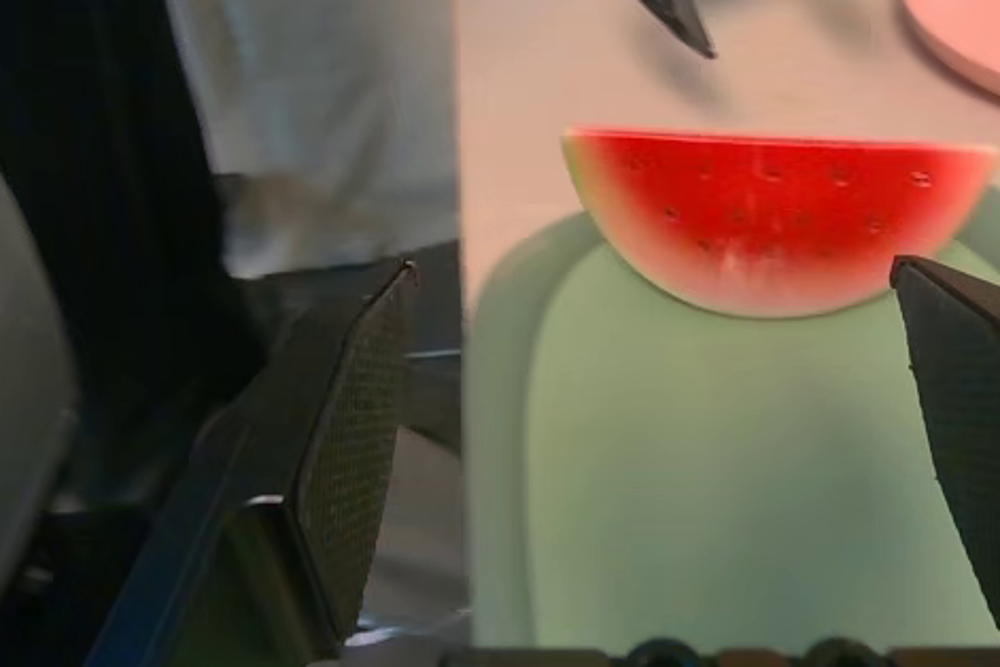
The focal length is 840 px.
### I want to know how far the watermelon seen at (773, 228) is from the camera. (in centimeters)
26.0 centimeters

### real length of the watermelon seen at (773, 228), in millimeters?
111 millimeters

